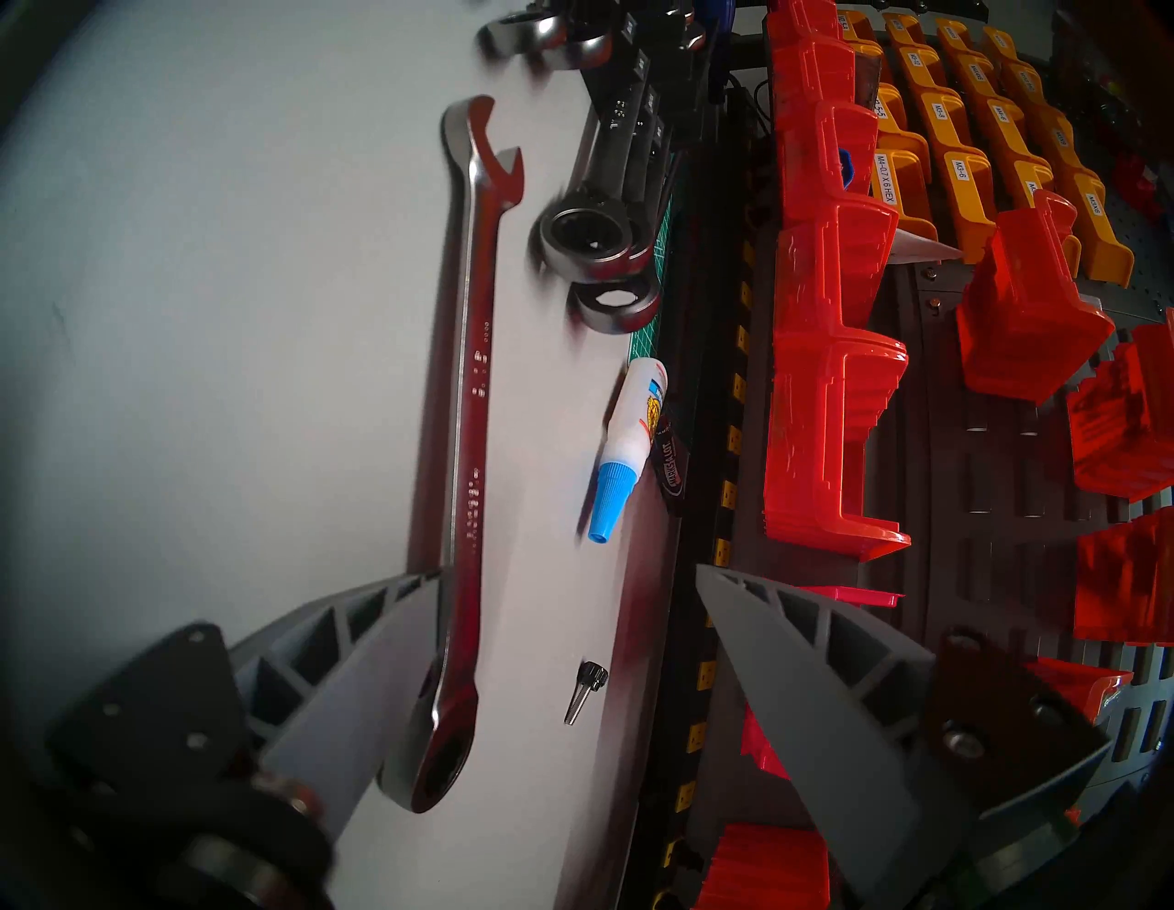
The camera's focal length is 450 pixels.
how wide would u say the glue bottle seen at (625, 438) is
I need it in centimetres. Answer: Best guess: 2.4 cm.
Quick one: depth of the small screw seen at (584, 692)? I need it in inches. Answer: It's about 8.6 in away.
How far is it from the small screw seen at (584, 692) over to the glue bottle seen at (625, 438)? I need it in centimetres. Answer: Approximately 13.0 cm.
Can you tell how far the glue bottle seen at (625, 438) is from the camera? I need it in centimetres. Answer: That's 21.9 cm.
